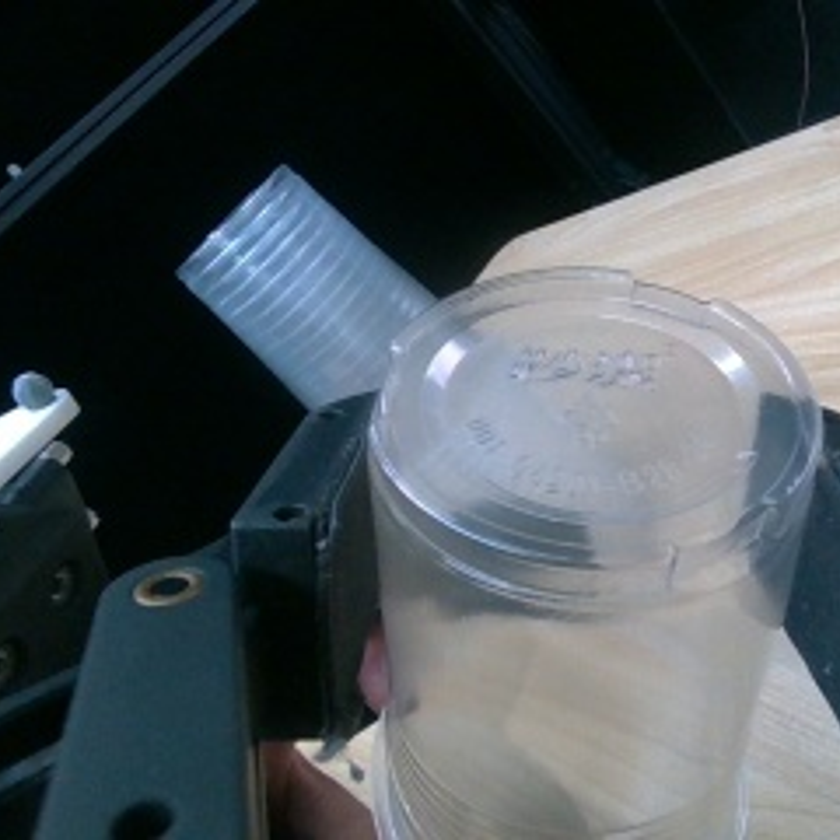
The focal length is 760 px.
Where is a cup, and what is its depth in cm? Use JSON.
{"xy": [575, 526], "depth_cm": 7.6}
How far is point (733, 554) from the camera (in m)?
0.077
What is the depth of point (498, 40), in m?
1.420
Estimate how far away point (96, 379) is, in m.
1.094
